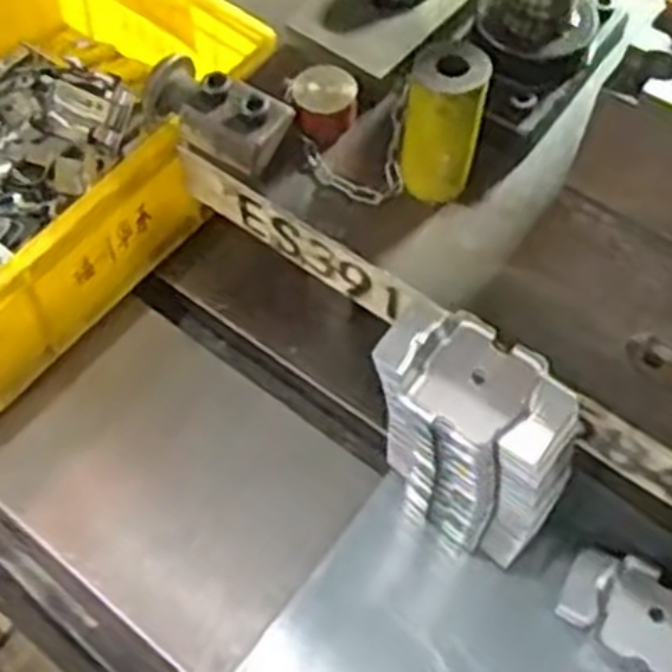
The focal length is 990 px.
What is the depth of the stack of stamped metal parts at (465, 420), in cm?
52.0
